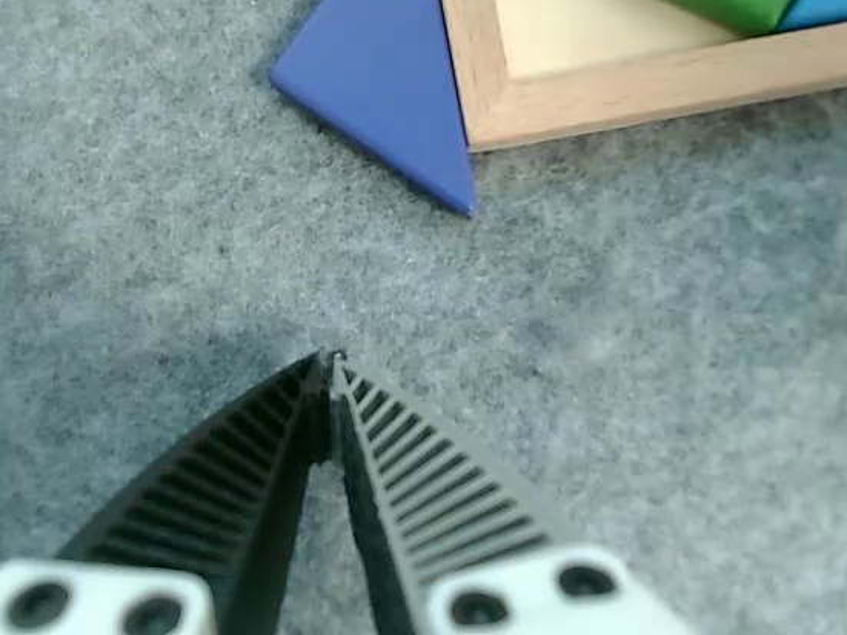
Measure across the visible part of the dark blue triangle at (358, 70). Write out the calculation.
True span ≈ 3.3 cm
Opposite edges: (274, 86), (449, 53)
Apparent span = sqrt((449 - 274)^2 + (86 - 53)^2) = 178 px
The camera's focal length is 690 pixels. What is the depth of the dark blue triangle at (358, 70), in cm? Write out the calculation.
Depth = focal length * true span / apparent span = 690 * 3.3 / 178 = 12.8 cm
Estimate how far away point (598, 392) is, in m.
0.127
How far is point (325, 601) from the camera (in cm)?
12.7
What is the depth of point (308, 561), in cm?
12.8
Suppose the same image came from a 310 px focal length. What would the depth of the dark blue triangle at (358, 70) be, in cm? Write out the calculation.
Depth = focal length * true span / apparent span = 310 * 3.3 / 178 = 5.7 cm
